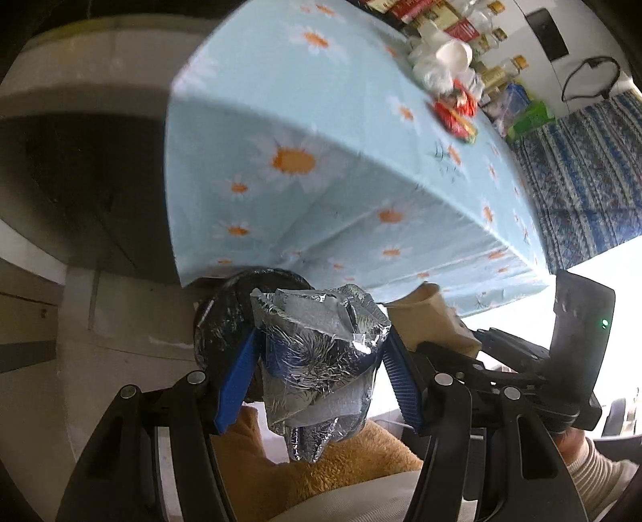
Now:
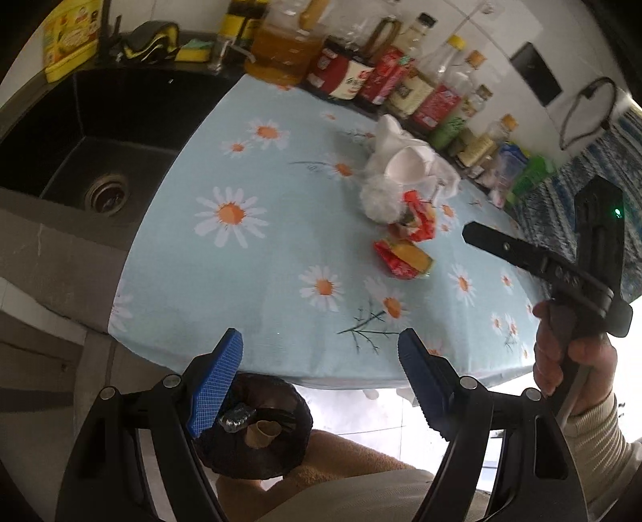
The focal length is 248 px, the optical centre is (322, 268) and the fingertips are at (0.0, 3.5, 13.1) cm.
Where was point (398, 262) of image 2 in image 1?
[454, 121]
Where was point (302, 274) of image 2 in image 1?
[388, 97]
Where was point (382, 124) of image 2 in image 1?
[427, 25]
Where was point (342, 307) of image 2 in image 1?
[423, 136]
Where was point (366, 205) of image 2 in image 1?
[420, 75]
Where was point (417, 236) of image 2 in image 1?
[464, 109]
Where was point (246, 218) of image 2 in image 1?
[330, 46]
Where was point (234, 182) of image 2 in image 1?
[312, 25]
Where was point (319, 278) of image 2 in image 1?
[401, 106]
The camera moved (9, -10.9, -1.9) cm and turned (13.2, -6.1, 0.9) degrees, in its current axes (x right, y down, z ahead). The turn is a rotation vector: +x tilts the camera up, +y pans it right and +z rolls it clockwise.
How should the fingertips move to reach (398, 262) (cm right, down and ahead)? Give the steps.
Match in image 1: (454, 121)
Lens distortion: too large to triangulate
Depth by eye ≈ 24.1 cm
Right of the camera ≈ 7.7 cm
Down from the camera ≈ -0.7 cm
Offset = (right, down, depth) − fingertips = (7.7, -0.7, 24.1) − (0.0, 3.5, 13.1) = (7.7, -4.2, 11.0) cm
If I closed now, would that point be between the fingertips? no
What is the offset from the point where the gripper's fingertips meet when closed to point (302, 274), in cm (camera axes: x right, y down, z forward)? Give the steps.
Match in image 1: (388, 97)
Lens distortion: too large to triangulate
Depth by eye ≈ 20.9 cm
Right of the camera = (x − centre x) × depth ÷ focal length = (302 − 322) × 20.9 ÷ 248 = -1.7 cm
Down from the camera = (y − centre y) × depth ÷ focal length = (274 − 268) × 20.9 ÷ 248 = 0.5 cm
Offset = (right, down, depth) − fingertips = (-1.7, 0.5, 20.9) − (0.0, 3.5, 13.1) = (-1.7, -3.0, 7.8) cm
If I closed now, would that point be between the fingertips? no
